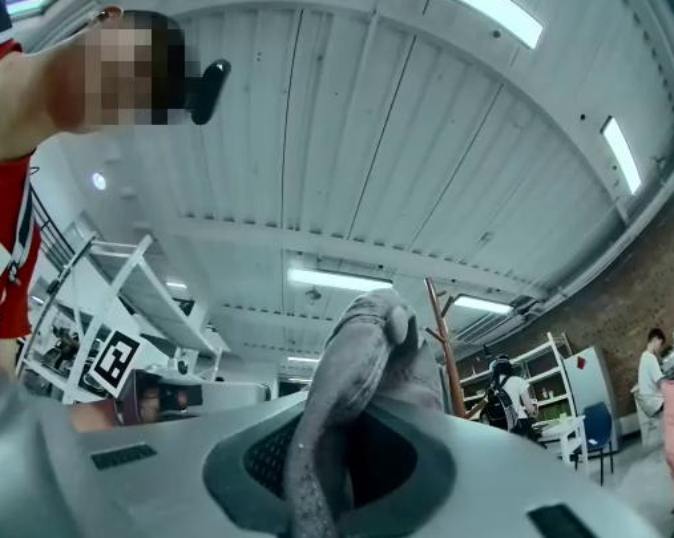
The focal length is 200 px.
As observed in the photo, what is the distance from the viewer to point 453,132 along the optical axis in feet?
4.122

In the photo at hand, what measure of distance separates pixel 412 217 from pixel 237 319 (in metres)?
3.453

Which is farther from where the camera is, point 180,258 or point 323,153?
point 180,258

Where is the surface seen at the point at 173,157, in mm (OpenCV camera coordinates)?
(-1458, -1029, 1403)

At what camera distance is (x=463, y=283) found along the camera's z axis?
261.9 centimetres

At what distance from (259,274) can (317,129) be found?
6.252 ft

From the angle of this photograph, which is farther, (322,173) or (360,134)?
(322,173)

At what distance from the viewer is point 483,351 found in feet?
11.719

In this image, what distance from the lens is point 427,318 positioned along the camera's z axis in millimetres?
3396

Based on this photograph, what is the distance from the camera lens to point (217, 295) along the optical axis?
3067 millimetres

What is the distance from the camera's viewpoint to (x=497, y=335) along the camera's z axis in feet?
11.235

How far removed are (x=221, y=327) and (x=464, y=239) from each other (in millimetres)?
4362

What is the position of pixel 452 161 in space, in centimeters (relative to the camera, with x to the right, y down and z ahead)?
(94.3, -90.0, 143.0)

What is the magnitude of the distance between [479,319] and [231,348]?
18.096 ft

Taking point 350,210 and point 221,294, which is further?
point 221,294

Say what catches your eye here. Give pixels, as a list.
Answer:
- cap [366, 355]

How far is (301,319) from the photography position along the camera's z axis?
345.7 centimetres

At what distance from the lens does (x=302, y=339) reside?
4.133m
